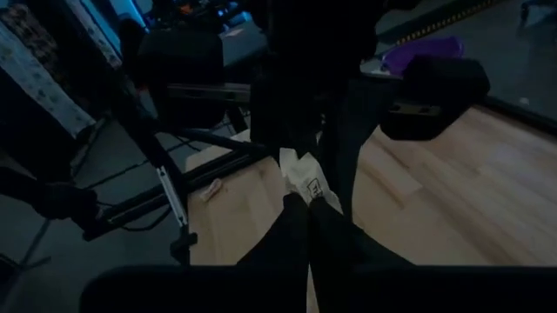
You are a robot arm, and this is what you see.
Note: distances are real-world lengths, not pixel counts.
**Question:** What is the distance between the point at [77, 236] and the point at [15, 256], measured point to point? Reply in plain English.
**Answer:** Around 56.0 centimetres, point to point.

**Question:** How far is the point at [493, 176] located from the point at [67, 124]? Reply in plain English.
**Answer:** I get 429.0 centimetres.

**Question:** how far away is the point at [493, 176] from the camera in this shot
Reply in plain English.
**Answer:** Roughly 49.2 centimetres.

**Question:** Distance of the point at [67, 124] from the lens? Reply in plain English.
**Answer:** The point at [67, 124] sits about 349.7 centimetres away.

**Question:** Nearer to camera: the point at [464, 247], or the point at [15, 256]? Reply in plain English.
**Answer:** Pretty sure it's the point at [464, 247].

